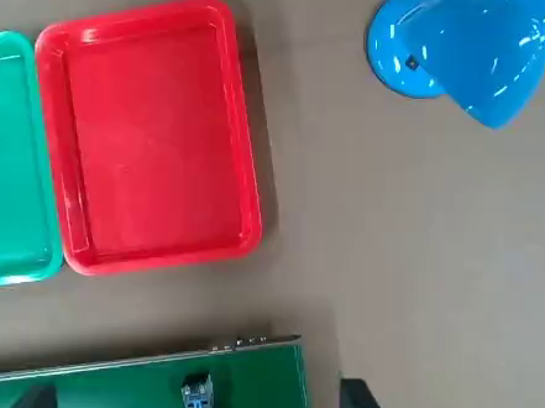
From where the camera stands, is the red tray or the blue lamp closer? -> The blue lamp.
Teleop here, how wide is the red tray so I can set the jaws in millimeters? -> ~258 millimetres.
